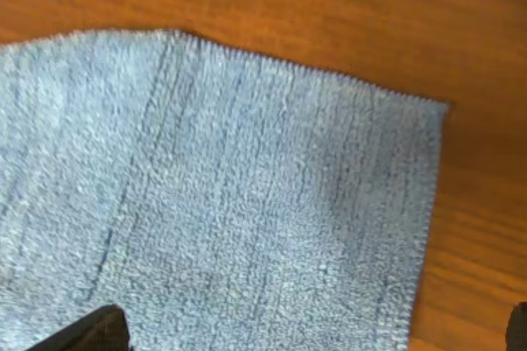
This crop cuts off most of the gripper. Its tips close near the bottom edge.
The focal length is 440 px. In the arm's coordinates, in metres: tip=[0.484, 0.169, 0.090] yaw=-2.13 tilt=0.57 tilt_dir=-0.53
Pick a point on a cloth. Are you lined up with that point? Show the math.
Cloth: at (174, 176)
Spot straight below the gripper: (315, 289)
Gap right in the picture ≈ -0.062 m
Gap up in the picture ≈ 0.047 m
Picture right, in the arm's axes = (cos(yaw), sin(yaw)) = (cos(-2.13), sin(-2.13)) = (-0.531, -0.848)
Picture up, in the arm's axes = (-sin(yaw), cos(yaw)) = (0.848, -0.531)
Move = gap right * picture right + gap up * picture up = -0.062 * (-0.531, -0.848) + 0.047 * (0.848, -0.531) = (0.073, 0.028) m
New position = tip + move = (0.484, 0.169) + (0.073, 0.028) = (0.557, 0.197) m
Distance to move = sqrt(0.073^2 + 0.028^2) = 0.078 m
Lined up (within 0.02 m)? 0.078 >= 0.02, so no
